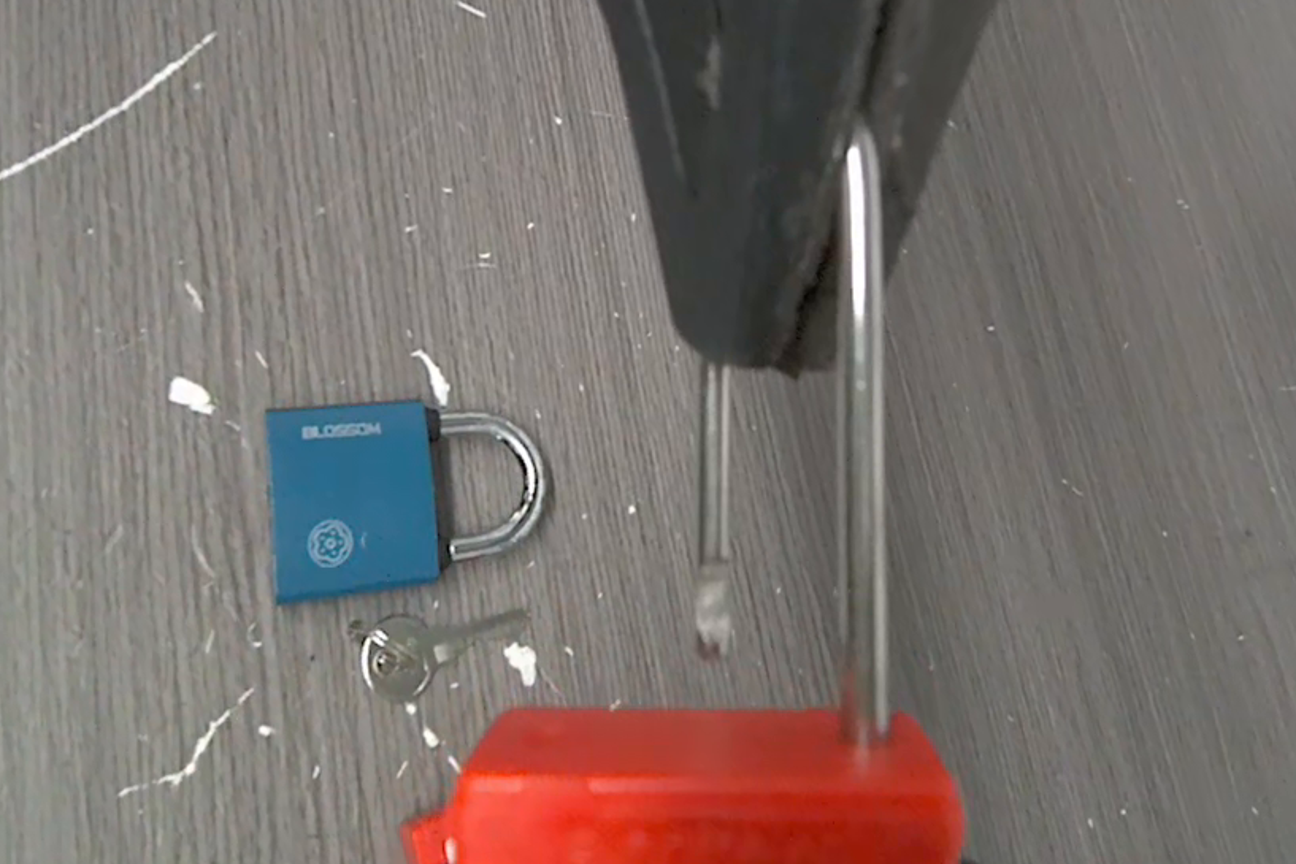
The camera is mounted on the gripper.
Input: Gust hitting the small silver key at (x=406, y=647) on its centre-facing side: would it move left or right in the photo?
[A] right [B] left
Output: [B]
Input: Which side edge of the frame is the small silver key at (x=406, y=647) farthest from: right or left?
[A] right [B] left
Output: [A]
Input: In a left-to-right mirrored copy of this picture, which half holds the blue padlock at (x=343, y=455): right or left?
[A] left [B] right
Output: [B]
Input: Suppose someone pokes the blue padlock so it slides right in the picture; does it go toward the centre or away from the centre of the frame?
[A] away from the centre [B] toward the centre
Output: [B]
